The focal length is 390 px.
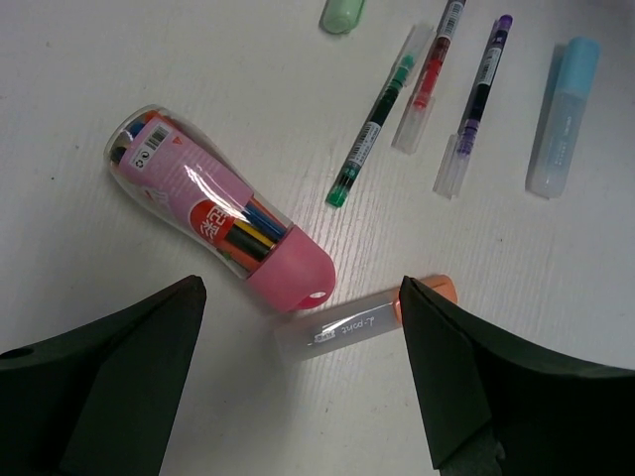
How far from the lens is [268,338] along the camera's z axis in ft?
0.761

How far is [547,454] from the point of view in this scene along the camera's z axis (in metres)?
0.061

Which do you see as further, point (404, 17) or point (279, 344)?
point (404, 17)

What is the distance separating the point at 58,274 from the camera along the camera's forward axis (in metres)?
0.210

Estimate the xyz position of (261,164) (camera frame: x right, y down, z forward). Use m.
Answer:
(-0.035, -0.049, 0.238)

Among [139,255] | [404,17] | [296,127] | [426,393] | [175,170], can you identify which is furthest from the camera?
[404,17]

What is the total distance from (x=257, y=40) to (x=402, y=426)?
262 mm

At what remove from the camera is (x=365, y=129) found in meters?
0.248

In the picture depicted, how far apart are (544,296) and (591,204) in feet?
0.267

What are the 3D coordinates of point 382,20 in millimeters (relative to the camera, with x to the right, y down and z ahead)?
(44, -152, 262)

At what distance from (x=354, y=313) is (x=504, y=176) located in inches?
5.82

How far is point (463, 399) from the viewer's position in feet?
0.286

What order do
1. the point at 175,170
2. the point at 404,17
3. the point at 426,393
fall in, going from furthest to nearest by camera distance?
1. the point at 404,17
2. the point at 175,170
3. the point at 426,393

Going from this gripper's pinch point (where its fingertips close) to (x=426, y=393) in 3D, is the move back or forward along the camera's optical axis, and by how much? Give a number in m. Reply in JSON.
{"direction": "back", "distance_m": 0.032}

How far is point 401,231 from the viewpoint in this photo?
0.836 feet

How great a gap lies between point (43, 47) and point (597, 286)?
39.5 centimetres

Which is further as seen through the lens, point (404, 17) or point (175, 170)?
point (404, 17)

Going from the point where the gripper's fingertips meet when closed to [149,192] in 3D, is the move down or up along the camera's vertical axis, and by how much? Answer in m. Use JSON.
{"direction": "up", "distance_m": 0.041}

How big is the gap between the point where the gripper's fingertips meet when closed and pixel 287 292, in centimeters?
5.2

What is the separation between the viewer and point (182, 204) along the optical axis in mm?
188

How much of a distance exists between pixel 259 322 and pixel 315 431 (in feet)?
0.246

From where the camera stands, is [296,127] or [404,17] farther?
[404,17]

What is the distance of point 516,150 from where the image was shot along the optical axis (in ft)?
0.913

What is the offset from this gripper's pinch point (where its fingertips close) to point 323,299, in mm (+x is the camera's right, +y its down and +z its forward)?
(10, 14, 63)

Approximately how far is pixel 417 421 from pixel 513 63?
262 millimetres

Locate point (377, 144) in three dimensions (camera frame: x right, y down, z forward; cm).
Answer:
(3.9, -6.6, 25.5)

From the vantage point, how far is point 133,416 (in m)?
0.094
